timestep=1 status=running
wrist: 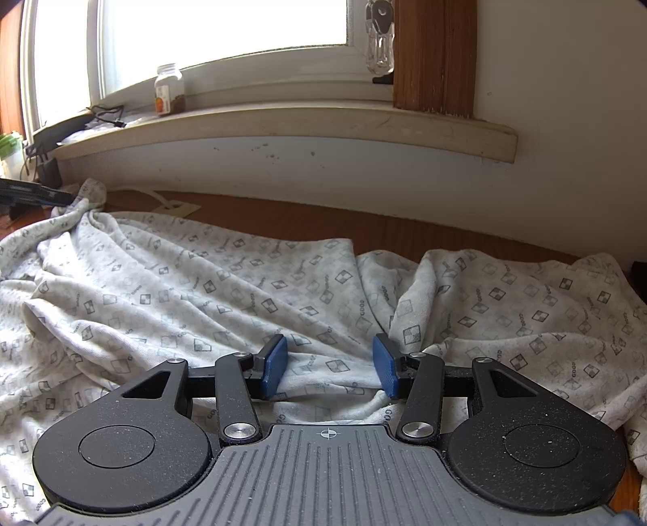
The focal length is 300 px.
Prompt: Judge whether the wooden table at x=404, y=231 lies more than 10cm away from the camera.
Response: yes

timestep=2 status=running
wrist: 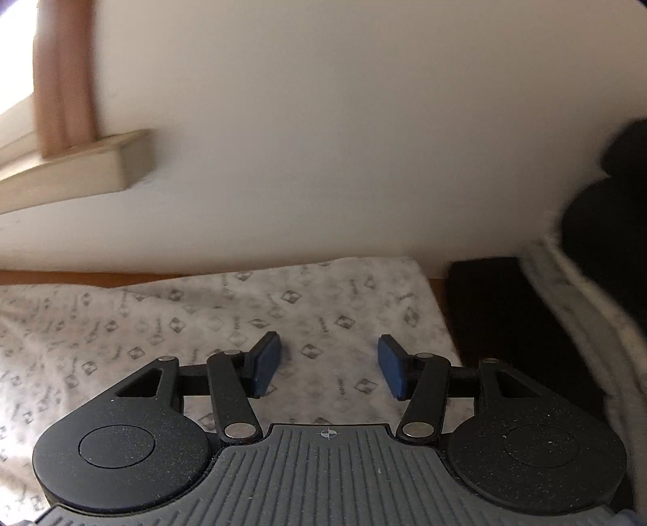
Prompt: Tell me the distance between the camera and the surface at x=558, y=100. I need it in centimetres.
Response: About 13.8cm.

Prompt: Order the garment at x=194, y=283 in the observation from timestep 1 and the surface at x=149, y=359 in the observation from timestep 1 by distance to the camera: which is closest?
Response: I'd say the surface at x=149, y=359 in the observation from timestep 1.

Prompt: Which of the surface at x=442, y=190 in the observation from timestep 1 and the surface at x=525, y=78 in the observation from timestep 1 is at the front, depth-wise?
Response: That's the surface at x=525, y=78 in the observation from timestep 1.

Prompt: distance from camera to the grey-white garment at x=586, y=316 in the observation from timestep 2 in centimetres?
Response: It's 14.9cm away.

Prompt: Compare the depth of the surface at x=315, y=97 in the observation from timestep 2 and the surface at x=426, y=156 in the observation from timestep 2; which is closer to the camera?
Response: It looks like the surface at x=315, y=97 in the observation from timestep 2 is nearer.

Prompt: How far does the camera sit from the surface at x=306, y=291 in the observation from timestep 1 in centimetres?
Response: Roughly 19.1cm from the viewpoint.

